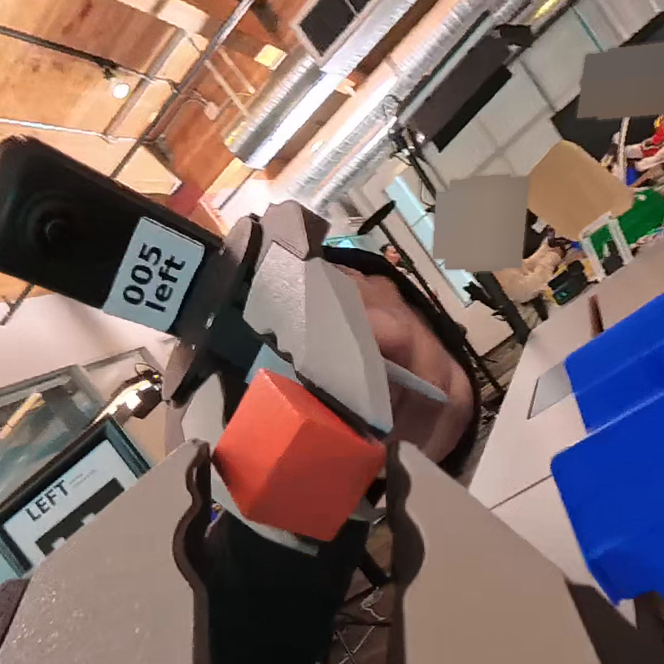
what depth is the spot at column 411, row 125 at
(Unit: millimetres) Just the number. 1718
I'm trying to figure out how much farther back the spot at column 33, row 4 is than the spot at column 347, row 537. Any idea (millimetres)? Just the number. 3529
I'd like the distance from the camera to the spot at column 318, row 583. (Unit: millimetres) Just the number. 346
Please report how much more distance separates the camera from the spot at column 306, row 437 than from the spot at column 53, row 613. (Unit: millimetres) Just the number. 53
Estimate the distance between the camera and the spot at column 145, row 496. (Unit: millimetres) Just the number. 107
The spot at column 306, row 437 from the spot at column 347, row 537, distance (millimetres)? Just the number. 221
From the spot at column 411, row 125, how far is the spot at column 53, row 613 (millimetres)? Just the number. 1720
